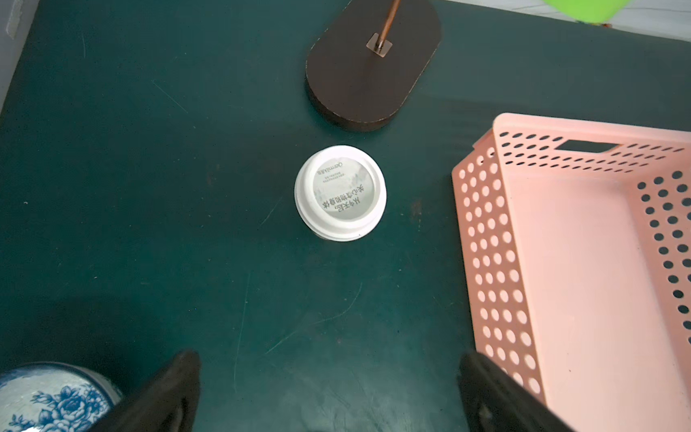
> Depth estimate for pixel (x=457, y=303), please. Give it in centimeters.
28.1 cm
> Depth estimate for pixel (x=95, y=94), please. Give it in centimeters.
25.8 cm
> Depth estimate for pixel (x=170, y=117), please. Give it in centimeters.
26.8 cm
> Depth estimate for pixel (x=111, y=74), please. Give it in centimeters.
26.7 cm
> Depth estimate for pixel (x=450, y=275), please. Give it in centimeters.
28.7 cm
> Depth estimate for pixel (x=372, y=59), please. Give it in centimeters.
31.8 cm
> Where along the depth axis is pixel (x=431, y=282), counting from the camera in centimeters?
28.1 cm
